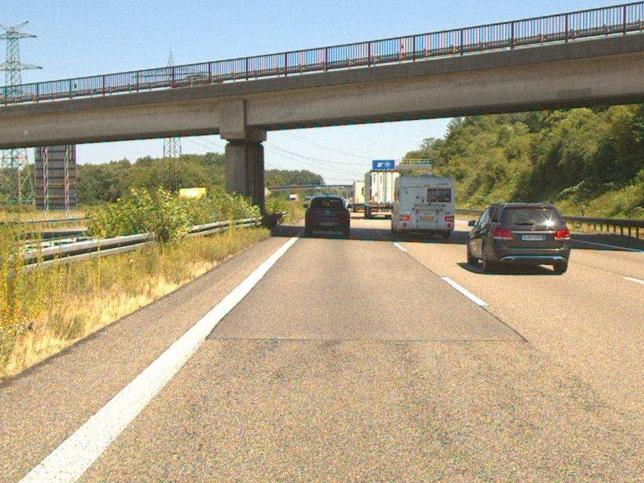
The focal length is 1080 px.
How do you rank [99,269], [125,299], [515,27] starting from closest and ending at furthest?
[125,299] → [99,269] → [515,27]

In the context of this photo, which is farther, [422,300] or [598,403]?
[422,300]

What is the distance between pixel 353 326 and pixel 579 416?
18.8 feet

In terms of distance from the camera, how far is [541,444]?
692 cm

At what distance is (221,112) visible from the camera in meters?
49.8

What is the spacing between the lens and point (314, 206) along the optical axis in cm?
4538

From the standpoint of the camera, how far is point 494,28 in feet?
128

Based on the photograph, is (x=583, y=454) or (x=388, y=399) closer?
(x=583, y=454)

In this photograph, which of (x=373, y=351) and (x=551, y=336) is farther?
(x=551, y=336)

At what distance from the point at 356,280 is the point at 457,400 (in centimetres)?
1270

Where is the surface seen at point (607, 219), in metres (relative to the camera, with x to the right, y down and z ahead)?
(13.90, -1.00, 52.28)

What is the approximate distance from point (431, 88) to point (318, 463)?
36.2 meters

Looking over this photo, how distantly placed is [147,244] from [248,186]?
3025 cm

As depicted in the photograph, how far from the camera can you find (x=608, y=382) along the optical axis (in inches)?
365

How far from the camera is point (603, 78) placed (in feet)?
120

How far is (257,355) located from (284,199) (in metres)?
61.9

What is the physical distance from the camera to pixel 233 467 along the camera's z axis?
630cm

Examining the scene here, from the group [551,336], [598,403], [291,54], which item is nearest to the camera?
[598,403]

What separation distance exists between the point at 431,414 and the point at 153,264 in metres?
14.0

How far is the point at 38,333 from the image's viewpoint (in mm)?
11257

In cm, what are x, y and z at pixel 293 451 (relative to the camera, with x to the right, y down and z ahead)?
(-17, 124, 678)

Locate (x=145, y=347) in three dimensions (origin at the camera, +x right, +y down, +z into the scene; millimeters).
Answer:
(-1855, 1050, 11493)

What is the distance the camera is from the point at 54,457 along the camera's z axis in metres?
6.57
